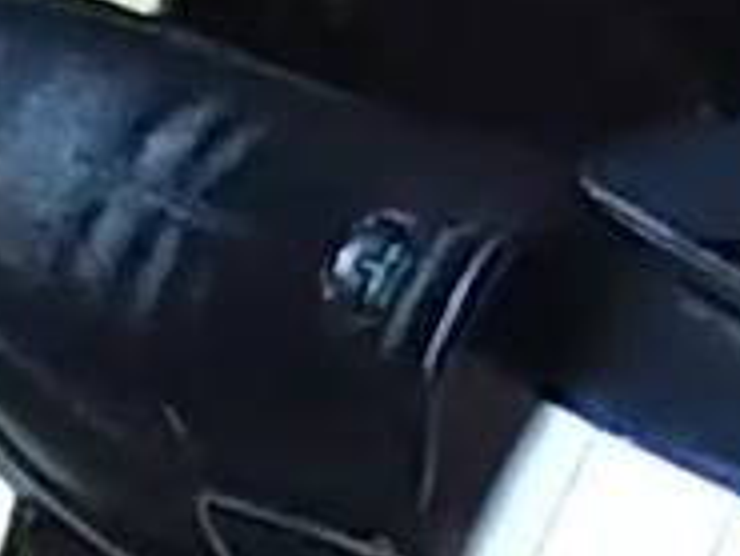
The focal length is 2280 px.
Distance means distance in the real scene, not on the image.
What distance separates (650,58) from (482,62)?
4.1 cm

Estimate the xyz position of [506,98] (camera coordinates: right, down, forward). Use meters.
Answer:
(0.034, -0.044, 0.564)

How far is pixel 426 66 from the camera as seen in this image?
0.562 metres

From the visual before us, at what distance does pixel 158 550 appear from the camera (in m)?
0.464

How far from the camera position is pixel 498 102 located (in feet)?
1.852

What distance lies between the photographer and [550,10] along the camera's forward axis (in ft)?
1.808

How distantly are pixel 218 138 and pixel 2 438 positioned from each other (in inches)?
3.18

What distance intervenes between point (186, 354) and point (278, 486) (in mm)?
31

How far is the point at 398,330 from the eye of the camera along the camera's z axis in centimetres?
39.8

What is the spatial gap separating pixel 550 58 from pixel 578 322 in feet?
0.364

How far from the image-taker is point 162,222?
0.440 m

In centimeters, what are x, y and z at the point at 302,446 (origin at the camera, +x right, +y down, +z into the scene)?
(-1.2, 3.0, 41.2)

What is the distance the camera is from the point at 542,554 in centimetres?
47.3

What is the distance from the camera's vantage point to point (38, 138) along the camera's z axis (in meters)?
0.454

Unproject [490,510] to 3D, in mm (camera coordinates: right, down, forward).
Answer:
(25, 49, 478)

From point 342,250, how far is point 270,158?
3.6 cm

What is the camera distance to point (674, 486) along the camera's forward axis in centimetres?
46.6

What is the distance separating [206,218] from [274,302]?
2.8cm
